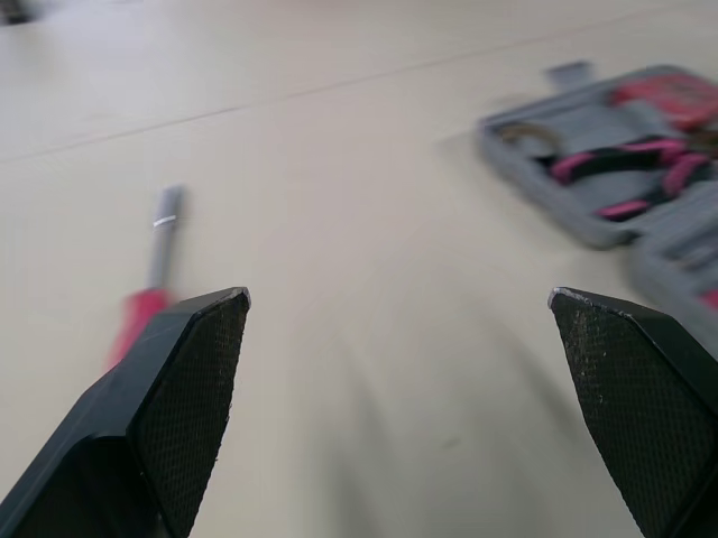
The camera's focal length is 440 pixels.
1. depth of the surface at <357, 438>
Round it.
~0.17 m
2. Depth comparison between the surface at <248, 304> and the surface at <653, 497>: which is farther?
the surface at <248, 304>
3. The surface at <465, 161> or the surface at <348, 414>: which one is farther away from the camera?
the surface at <465, 161>
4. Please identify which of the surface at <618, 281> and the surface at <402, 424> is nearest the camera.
the surface at <402, 424>
